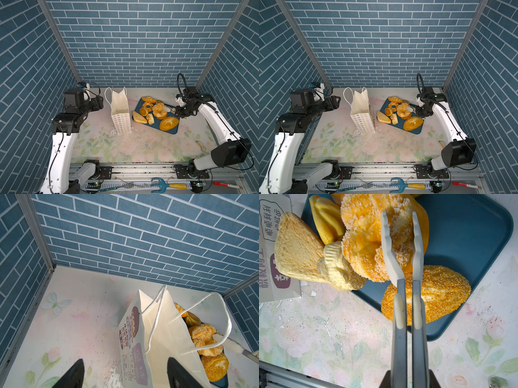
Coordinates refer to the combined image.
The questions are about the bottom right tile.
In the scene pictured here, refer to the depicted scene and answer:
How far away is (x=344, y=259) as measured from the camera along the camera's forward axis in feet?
0.759

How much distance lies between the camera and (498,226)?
21.3cm

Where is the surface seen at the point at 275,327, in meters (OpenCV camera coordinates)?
(-0.310, 0.098, 0.406)

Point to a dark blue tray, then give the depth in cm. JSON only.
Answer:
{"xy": [469, 223], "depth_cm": 22.8}

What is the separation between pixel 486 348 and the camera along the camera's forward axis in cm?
23.6

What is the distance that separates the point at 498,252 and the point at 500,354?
7.61 inches

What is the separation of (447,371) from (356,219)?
31.9 cm

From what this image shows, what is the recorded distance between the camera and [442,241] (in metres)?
0.244

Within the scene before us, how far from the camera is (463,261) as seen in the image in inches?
9.26

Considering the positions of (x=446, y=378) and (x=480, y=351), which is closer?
(x=480, y=351)

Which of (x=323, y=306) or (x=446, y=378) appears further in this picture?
(x=323, y=306)

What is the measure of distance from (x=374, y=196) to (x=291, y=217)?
217 mm

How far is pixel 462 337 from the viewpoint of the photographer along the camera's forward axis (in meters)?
0.250

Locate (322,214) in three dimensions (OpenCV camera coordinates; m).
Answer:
(-0.102, -0.115, 0.239)

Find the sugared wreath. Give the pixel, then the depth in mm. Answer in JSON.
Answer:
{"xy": [368, 242], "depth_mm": 169}

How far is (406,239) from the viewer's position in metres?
0.156

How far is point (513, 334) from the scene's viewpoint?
8.61 inches

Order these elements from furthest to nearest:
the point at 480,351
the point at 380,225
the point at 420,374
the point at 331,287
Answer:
the point at 331,287 → the point at 480,351 → the point at 380,225 → the point at 420,374

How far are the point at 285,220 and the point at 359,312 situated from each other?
216 millimetres
